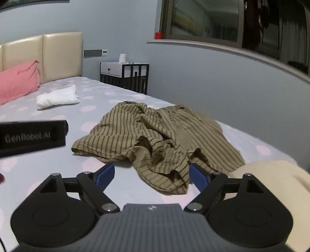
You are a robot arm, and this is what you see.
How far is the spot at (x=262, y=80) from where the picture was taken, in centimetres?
Around 84.8 centimetres.
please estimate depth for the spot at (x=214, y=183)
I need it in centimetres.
Around 7.9 centimetres.
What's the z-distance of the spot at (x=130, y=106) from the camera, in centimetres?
Around 52.4 centimetres.
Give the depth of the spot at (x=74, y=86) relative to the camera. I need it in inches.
Around 32.2 inches.
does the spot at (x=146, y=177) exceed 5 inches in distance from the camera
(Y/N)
Y.
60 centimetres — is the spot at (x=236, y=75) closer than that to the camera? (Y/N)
N.
